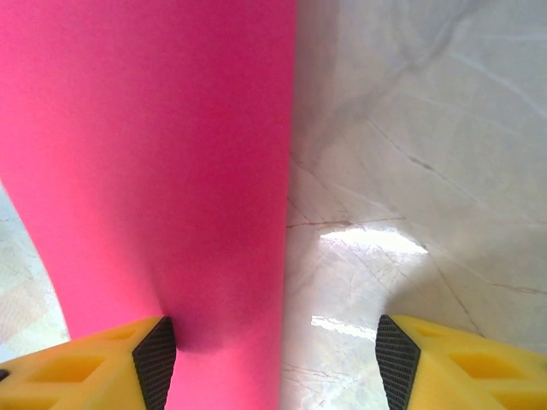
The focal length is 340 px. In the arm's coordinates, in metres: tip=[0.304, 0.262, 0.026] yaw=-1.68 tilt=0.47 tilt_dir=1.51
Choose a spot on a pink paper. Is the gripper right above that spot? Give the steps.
Pink paper: at (145, 110)
Where the gripper would land: (297, 296)
Offset right in the image ≈ -0.035 m
Offset up in the image ≈ 0.056 m
Image right, in the arm's axes = (cos(yaw), sin(yaw)) = (cos(-1.68), sin(-1.68)) = (-0.109, -0.994)
Image up, in the arm's axes = (-sin(yaw), cos(yaw)) = (0.994, -0.109)
Move = offset right × image right + offset up × image up = -0.035 × (-0.109, -0.994) + 0.056 × (0.994, -0.109) = (0.059, 0.029) m
Goal = tip + move = (0.304, 0.262) + (0.059, 0.029) = (0.363, 0.291) m
Length of the move = √(0.059² + 0.029²) = 0.066 m
Lined up (within 0.02 m)? 0.066 ≥ 0.02, so no
